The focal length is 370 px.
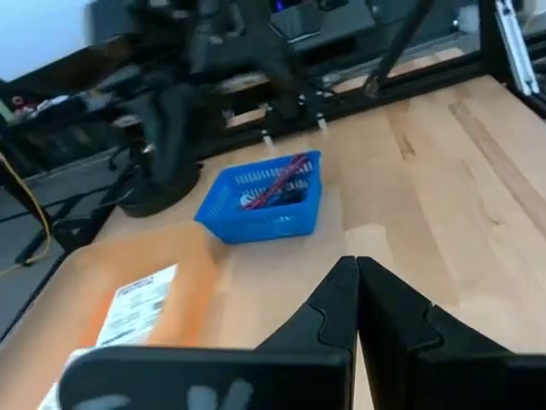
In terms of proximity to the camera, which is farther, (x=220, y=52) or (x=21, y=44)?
(x=21, y=44)

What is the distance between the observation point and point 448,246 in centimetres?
35.7

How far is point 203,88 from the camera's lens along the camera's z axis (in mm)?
303

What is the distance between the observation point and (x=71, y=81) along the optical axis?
1.838ft

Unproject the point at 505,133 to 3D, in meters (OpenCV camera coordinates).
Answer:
(0.312, -0.096, 0.463)

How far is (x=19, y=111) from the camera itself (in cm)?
229.1

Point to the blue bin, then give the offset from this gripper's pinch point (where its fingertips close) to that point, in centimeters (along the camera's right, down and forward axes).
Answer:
(251,222), offset (-4.6, 0.1, 34.2)

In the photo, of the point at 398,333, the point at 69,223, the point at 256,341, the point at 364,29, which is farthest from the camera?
the point at 364,29

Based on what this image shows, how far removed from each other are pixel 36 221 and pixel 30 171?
40.00 inches

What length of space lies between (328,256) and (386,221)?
0.080m

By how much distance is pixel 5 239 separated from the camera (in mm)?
3177

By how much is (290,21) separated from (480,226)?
873 millimetres

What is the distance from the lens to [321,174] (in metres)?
0.549

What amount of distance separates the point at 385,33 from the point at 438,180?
61.5 centimetres

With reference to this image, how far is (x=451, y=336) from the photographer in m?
0.058

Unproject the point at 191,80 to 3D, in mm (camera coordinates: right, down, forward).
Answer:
(-64, -99, 300)

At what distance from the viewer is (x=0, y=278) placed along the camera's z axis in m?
2.670

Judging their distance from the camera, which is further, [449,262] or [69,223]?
[69,223]

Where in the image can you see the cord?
[279, 181]
